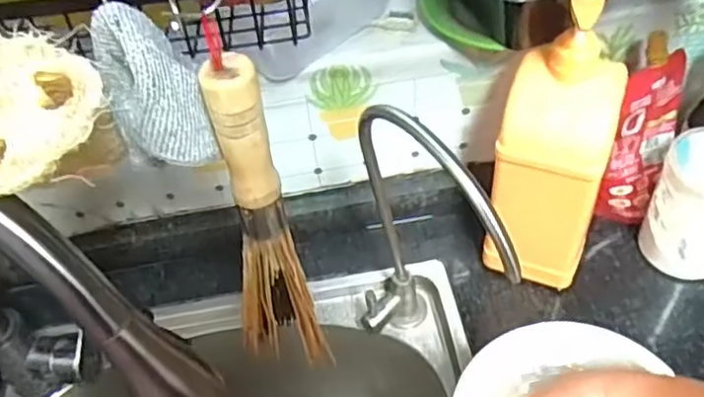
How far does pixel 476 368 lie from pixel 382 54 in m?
0.275

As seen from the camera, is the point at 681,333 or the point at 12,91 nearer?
the point at 12,91

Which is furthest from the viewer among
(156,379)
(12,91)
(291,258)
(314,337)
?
(314,337)

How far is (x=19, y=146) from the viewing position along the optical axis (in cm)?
28.9

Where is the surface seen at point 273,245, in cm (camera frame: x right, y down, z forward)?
(-5.0, 3.0, 42.3)

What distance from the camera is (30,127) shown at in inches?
11.50

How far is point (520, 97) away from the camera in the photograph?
0.523 m

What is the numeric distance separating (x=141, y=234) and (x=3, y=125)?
15.61 inches

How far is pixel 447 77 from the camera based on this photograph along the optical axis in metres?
0.608

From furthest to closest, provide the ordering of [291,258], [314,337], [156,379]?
[314,337]
[291,258]
[156,379]

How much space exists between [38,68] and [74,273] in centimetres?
10.9

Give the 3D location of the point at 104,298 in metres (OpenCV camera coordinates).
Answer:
(-0.135, 0.055, 0.361)

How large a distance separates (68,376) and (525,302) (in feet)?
1.392

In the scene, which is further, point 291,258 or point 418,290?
point 418,290

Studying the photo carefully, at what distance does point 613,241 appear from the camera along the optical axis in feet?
2.231

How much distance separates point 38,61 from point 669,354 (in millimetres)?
550

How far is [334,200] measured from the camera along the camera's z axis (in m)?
0.684

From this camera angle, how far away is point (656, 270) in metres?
0.651

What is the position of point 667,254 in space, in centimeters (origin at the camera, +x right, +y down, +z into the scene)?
(29.7, 5.3, 62.4)

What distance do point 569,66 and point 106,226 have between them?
46.1cm

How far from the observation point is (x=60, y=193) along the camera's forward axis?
64.4 cm

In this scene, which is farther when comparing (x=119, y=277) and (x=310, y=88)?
(x=119, y=277)

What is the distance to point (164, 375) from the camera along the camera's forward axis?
0.394 m
